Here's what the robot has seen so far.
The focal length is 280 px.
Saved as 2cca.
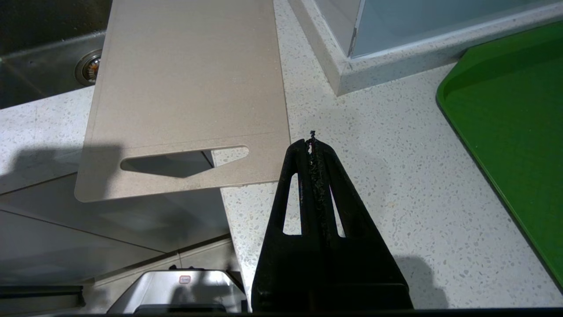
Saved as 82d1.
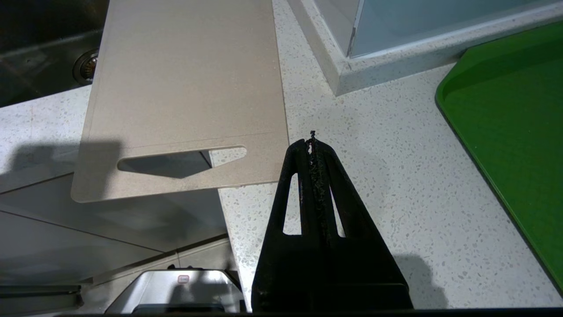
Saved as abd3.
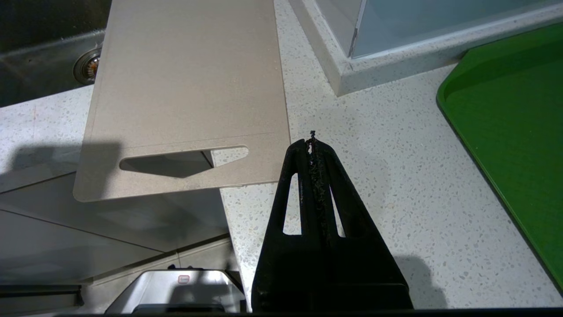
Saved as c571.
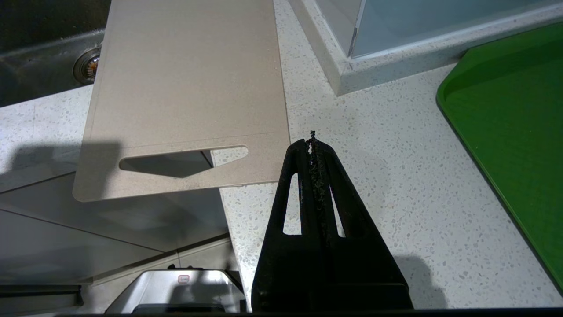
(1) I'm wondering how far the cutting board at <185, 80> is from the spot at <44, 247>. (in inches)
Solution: ~18.9 inches
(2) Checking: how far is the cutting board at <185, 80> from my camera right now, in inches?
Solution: ~15.3 inches
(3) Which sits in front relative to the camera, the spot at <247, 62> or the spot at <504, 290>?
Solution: the spot at <504, 290>
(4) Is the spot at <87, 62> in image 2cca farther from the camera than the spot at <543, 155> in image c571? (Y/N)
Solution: Y
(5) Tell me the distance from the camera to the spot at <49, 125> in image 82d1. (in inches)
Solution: ~14.4 inches
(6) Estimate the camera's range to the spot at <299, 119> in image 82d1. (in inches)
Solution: ~14.3 inches
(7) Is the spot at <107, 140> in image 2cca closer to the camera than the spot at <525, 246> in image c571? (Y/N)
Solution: N
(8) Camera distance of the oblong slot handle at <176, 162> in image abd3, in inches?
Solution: ~13.8 inches
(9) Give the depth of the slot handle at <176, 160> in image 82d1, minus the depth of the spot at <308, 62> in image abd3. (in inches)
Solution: -2.2 inches
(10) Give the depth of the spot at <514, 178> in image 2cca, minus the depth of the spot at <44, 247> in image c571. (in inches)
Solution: -9.4 inches
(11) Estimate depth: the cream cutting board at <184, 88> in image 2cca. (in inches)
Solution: ~15.2 inches
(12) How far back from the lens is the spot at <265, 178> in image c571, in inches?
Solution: ~12.7 inches
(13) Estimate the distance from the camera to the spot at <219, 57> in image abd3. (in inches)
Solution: ~15.9 inches
